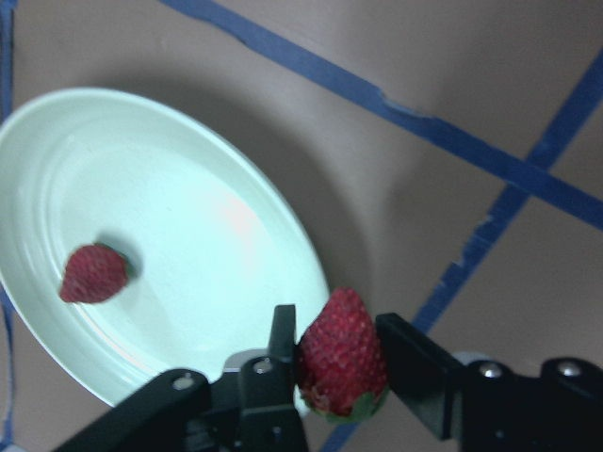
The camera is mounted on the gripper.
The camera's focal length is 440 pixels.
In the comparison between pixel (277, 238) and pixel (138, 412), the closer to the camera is pixel (138, 412).
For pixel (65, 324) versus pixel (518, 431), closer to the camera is pixel (518, 431).
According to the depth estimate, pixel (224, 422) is 0.101 m from the camera.
